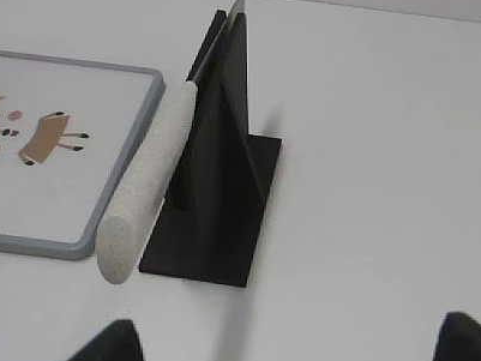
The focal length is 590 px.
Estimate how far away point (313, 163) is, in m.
0.500
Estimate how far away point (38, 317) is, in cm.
39.4
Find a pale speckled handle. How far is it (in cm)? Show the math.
Location: (130, 216)
Edge pixels: (126, 171), (165, 188)
Span in pixels = sqrt((165 - 126)**2 + (188 - 171)**2) = 43 px
Actual span ~ 2.0 cm
Distance from the camera = focal length * actual span / span in pixels = 590 * 2.0 / 43 = 27.4 cm
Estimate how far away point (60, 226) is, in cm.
43.5
